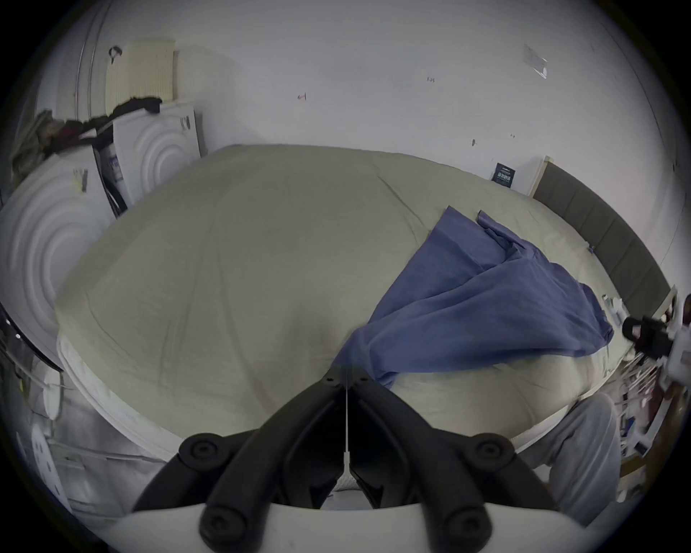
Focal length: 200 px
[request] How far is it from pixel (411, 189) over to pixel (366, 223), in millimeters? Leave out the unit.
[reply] 167
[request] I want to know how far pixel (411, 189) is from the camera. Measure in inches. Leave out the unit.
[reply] 16.6
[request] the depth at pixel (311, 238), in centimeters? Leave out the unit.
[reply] 35.2
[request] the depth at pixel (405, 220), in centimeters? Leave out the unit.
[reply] 34.2
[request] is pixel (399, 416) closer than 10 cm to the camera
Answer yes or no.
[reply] yes
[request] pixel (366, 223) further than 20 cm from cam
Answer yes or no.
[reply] yes
